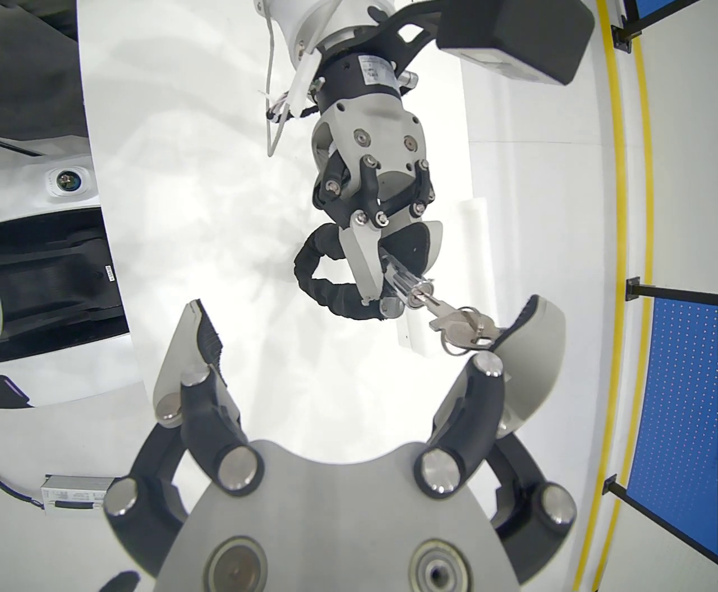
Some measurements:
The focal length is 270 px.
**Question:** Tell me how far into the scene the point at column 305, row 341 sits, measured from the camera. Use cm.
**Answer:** 45.7 centimetres

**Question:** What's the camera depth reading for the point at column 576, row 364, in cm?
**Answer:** 152.4 centimetres

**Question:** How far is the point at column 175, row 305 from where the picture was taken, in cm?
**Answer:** 40.1 centimetres

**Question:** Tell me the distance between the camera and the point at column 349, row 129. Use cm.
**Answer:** 16.3 centimetres

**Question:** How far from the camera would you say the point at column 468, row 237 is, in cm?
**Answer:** 48.5 centimetres

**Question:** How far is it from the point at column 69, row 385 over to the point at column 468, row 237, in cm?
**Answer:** 98.1 centimetres

